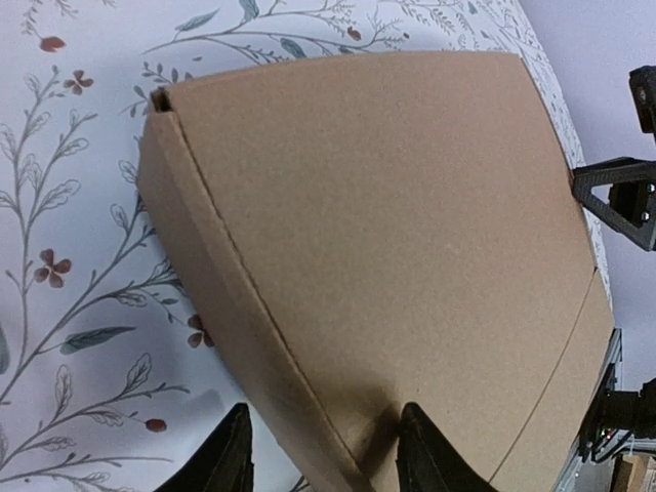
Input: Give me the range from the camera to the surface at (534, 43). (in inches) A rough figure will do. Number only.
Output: 18
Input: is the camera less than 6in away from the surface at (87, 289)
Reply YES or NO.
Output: YES
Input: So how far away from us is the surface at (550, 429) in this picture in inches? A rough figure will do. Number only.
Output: 6
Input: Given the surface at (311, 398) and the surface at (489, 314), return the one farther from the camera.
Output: surface at (489, 314)
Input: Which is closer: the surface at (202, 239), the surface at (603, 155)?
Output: surface at (202, 239)
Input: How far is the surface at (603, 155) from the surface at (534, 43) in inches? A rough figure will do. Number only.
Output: 9
